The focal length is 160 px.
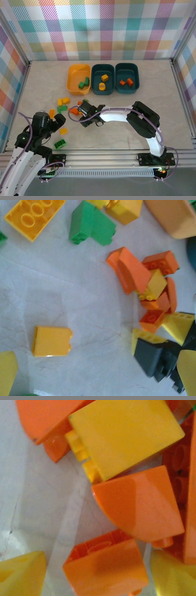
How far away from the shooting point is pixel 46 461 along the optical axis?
9.7cm

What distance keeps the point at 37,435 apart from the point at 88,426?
0.021 meters

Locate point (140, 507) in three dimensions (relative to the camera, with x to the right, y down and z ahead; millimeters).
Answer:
(17, 4, 65)

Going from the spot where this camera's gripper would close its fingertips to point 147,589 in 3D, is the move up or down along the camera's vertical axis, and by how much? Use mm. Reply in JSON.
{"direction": "down", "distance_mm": 18}

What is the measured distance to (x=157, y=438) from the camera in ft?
0.215

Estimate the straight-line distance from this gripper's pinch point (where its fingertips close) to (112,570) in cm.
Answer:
2.7

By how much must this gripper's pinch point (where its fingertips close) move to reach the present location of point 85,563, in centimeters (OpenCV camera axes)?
(-0.5, -0.8, -2.6)

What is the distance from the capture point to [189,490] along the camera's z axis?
65 millimetres

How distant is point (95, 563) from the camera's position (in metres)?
0.067

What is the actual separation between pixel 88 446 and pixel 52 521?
5.2 centimetres

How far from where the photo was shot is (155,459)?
95 mm

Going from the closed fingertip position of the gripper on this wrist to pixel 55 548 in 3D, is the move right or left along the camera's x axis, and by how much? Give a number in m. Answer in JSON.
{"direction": "left", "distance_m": 0.025}

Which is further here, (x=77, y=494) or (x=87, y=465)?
(x=77, y=494)

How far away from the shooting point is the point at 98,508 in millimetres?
96

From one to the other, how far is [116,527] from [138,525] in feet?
0.104

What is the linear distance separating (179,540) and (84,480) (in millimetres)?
59

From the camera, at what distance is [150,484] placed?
0.214 ft

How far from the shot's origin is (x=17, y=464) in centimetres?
9.7

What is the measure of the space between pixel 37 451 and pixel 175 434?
76 millimetres

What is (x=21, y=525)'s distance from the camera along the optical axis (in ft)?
0.313

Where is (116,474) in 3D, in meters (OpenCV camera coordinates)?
(0.007, -0.009, 0.065)

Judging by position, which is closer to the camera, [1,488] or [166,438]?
[166,438]

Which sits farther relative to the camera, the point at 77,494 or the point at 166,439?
the point at 77,494

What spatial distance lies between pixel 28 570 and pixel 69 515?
0.037 meters

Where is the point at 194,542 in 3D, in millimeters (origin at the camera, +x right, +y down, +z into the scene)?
(39, 18, 65)
